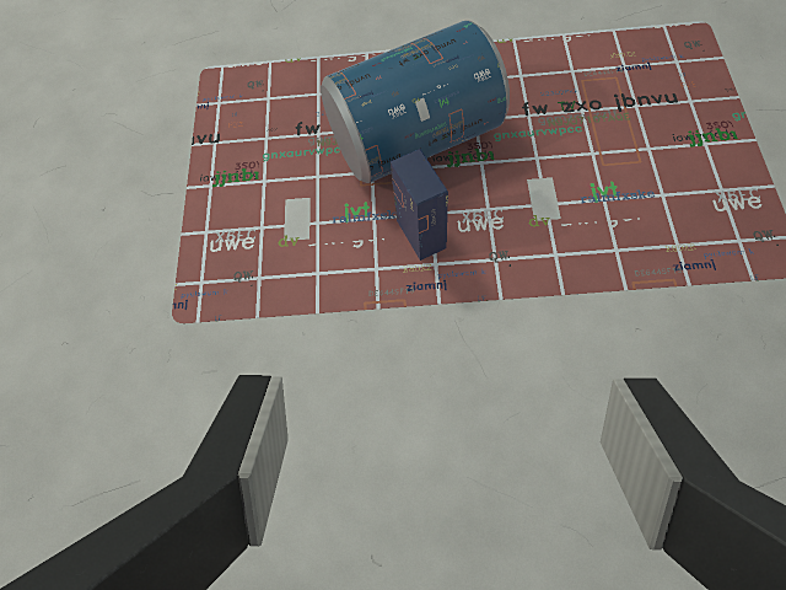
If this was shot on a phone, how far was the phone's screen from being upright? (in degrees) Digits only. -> 65
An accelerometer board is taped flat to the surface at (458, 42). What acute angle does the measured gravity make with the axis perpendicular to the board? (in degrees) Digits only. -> 0
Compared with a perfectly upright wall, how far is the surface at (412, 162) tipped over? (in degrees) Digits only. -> 90
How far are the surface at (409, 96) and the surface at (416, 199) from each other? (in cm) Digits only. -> 7.6
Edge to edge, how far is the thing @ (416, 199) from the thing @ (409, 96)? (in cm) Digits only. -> 2.1
